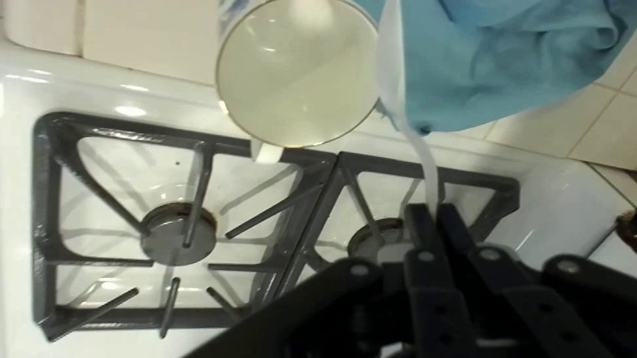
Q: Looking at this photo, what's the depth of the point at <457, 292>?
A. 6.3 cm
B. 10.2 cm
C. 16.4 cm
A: B
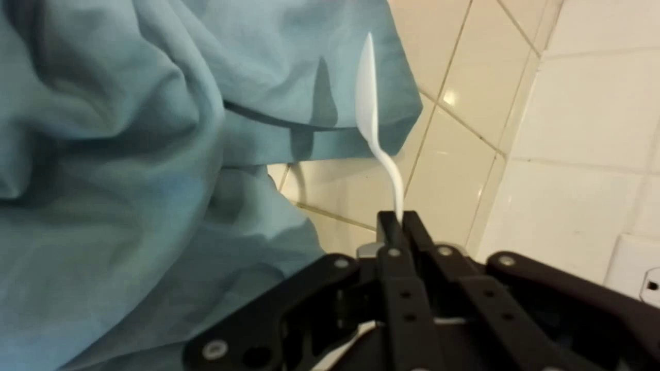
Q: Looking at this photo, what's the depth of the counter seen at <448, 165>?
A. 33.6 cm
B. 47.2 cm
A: A
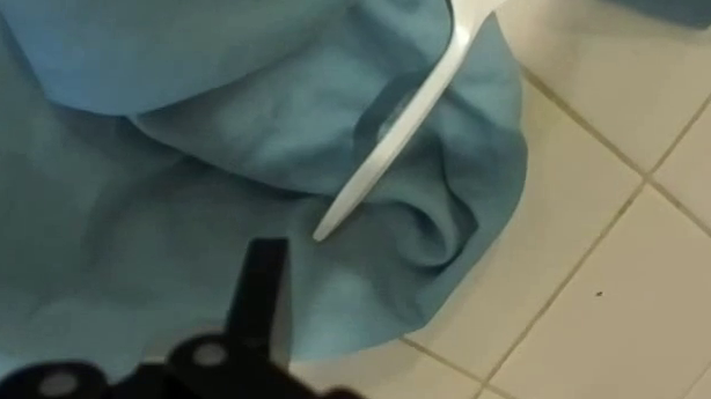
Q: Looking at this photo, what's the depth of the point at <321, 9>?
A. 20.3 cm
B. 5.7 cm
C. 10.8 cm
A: A
